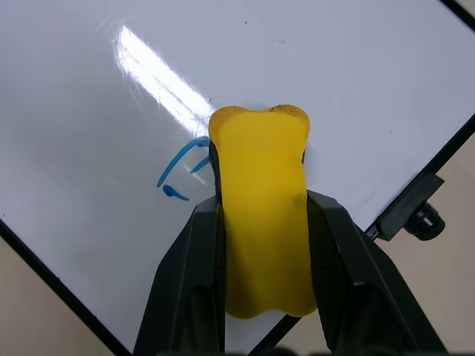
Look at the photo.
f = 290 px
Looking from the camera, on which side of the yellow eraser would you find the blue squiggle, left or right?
left

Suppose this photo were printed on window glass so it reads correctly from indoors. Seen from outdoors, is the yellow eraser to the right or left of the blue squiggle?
left

